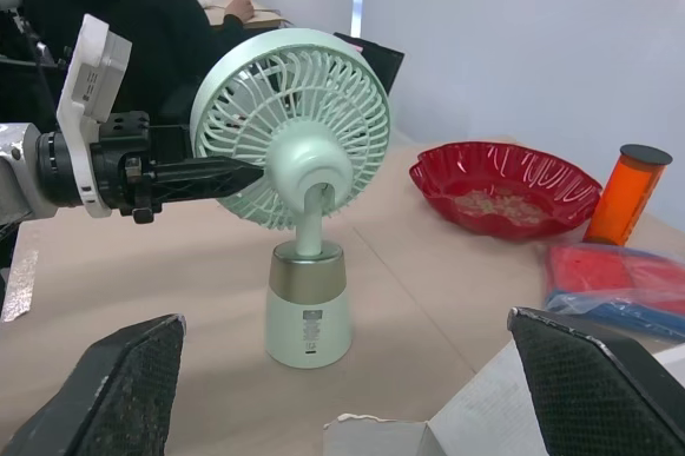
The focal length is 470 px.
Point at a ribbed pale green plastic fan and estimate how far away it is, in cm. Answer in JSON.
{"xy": [287, 77], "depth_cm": 29.1}
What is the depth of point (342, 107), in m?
0.312
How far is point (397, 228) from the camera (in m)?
0.563
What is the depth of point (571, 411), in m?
0.078
